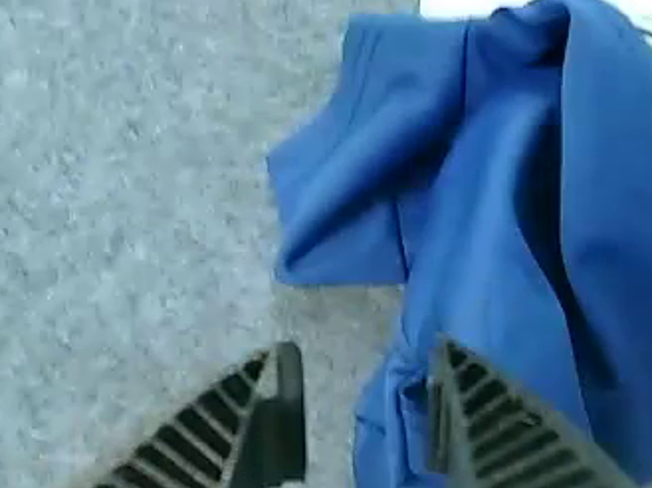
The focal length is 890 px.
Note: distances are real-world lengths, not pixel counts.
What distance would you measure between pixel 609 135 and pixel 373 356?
12.4 centimetres

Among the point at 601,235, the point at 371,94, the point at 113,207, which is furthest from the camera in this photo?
the point at 113,207

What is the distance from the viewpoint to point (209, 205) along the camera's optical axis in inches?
13.35

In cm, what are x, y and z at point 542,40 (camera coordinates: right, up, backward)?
(6.2, 5.8, -25.2)

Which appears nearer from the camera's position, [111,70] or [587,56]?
[587,56]

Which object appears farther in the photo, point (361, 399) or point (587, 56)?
point (361, 399)

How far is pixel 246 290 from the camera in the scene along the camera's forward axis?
12.94 inches

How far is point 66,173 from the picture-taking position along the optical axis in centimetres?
35.2

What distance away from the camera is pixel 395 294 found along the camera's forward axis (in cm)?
31.9

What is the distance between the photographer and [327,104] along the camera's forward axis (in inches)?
12.68

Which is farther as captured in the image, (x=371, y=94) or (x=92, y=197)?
(x=92, y=197)

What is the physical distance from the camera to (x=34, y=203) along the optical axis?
351 mm

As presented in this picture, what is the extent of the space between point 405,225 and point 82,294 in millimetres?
127

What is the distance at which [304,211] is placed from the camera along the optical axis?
0.299 m

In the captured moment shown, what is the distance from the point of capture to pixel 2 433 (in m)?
0.329

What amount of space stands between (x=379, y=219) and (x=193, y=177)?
3.28 inches

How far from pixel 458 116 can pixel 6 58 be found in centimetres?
19.7

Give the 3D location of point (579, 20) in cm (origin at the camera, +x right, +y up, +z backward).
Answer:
(6.7, 5.9, -23.3)

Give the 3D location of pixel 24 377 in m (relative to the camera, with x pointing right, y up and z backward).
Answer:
(-0.110, -0.049, -0.334)

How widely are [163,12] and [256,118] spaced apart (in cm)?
6.2

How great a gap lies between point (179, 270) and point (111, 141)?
0.060 meters

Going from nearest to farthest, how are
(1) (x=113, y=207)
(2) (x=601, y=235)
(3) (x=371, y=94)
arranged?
(2) (x=601, y=235) < (3) (x=371, y=94) < (1) (x=113, y=207)

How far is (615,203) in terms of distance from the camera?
22.7 cm
